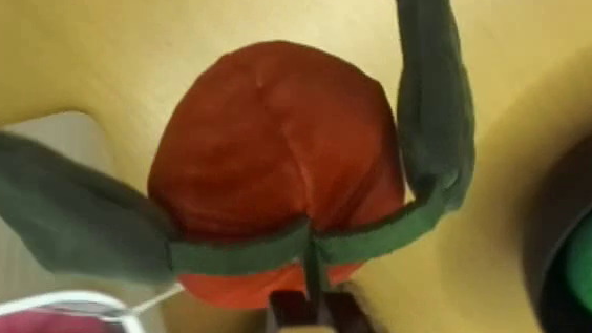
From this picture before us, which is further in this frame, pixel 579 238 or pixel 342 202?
pixel 579 238

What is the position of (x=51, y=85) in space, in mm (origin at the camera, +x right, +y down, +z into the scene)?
(-125, -42, 386)

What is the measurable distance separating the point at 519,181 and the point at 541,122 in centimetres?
4.2

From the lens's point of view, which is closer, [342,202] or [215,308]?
[342,202]

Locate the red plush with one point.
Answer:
(277, 153)

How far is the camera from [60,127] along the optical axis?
378 millimetres

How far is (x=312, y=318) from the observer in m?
0.151

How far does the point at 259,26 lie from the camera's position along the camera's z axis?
39.6 centimetres

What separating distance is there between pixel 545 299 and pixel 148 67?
0.920ft

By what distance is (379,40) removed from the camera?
41.6cm

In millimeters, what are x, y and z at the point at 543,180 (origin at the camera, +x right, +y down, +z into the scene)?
(147, 10, 495)

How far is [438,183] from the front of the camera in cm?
15.8

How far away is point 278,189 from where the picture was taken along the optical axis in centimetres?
15.9

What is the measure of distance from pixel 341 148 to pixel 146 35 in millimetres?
246

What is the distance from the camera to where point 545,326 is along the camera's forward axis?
0.481m

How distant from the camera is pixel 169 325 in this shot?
494mm

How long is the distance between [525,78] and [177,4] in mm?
196
